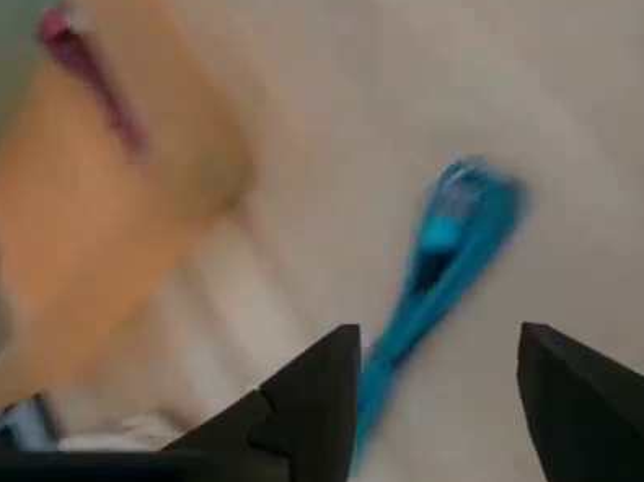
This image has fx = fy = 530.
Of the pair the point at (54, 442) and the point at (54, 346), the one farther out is the point at (54, 442).
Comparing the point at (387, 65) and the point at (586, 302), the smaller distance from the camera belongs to the point at (586, 302).
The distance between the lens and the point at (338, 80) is 9.2 in.
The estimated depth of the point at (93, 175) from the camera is 13.5 in.
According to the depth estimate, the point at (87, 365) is 14.1 in from the camera.
